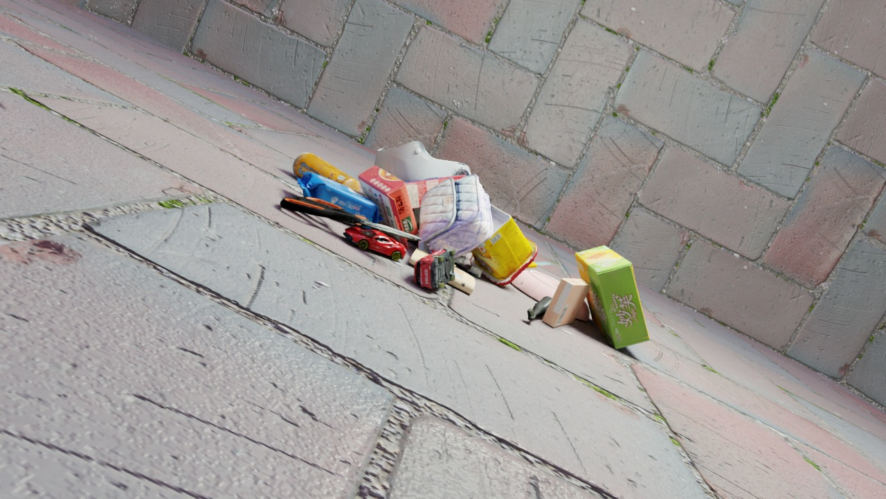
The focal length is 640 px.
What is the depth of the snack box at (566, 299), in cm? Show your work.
Opposite edges: (579, 278), (556, 327)
Actual size: about 9.9 cm
Apparent size = sqrt((579 - 556)^2 + (327 - 278)^2) = 54 px
Depth = focal length * actual size / apparent size = 640 * 9.9 / 54 = 117.3 cm
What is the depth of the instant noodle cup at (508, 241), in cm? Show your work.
Opposite edges: (491, 214), (535, 266)
Actual size: about 13.1 cm
Apparent size = sqrt((535 - 491)^2 + (266 - 214)^2) = 68 px
Depth = focal length * actual size / apparent size = 640 * 13.1 / 68 = 123.3 cm
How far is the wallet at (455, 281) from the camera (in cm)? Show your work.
Opposite edges: (412, 253), (475, 286)
Actual size: about 12.0 cm
Apparent size = sqrt((475 - 412)^2 + (286 - 253)^2) = 71 px
Depth = focal length * actual size / apparent size = 640 * 12.0 / 71 = 108.2 cm
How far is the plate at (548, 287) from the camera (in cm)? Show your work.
Opposite edges: (512, 281), (589, 316)
Actual size: about 18.1 cm
Apparent size = sqrt((589 - 512)^2 + (316 - 281)^2) = 85 px
Depth = focal length * actual size / apparent size = 640 * 18.1 / 85 = 136.3 cm
